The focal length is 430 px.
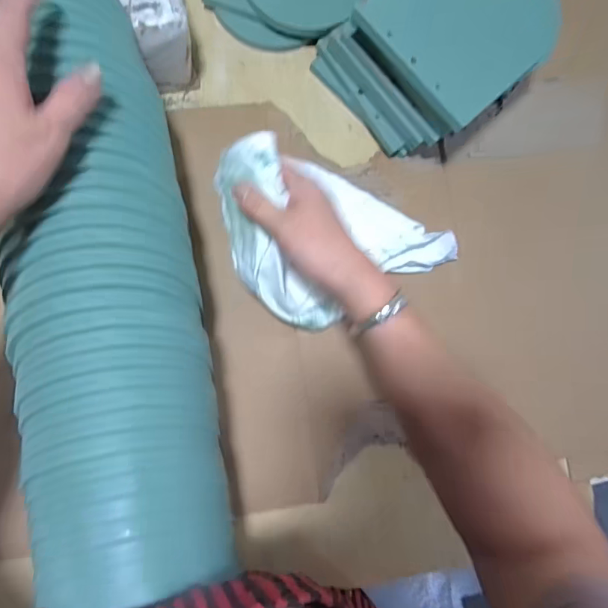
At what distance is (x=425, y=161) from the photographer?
0.520 metres

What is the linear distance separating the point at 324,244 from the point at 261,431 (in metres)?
0.223

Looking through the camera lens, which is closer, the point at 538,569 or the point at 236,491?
the point at 538,569

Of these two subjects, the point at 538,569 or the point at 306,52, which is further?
the point at 306,52

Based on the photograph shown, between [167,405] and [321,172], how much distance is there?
29.0cm

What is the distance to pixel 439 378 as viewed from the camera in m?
0.313

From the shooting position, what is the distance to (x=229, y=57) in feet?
1.566

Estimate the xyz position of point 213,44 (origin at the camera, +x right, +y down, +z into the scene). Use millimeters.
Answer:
(-105, -293, 477)

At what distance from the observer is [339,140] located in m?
0.502

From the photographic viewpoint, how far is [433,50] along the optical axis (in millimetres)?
404

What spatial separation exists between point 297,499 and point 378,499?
3.69 inches

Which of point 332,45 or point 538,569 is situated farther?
point 332,45

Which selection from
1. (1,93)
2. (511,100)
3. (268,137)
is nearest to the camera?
(1,93)

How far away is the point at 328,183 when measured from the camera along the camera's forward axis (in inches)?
17.86

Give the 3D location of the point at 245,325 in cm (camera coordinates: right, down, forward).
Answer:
(-6.5, 2.3, 45.3)

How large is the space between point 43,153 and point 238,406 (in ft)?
0.960

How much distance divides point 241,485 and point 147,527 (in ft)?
0.522

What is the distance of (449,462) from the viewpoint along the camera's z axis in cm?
31.4

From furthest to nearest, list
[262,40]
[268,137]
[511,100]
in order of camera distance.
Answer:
[511,100] → [262,40] → [268,137]

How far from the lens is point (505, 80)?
420 millimetres

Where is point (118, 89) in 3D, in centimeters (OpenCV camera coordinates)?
(-13.7, -15.7, 30.1)

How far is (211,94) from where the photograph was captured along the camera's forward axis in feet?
1.541

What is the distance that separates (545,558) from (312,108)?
0.457 meters
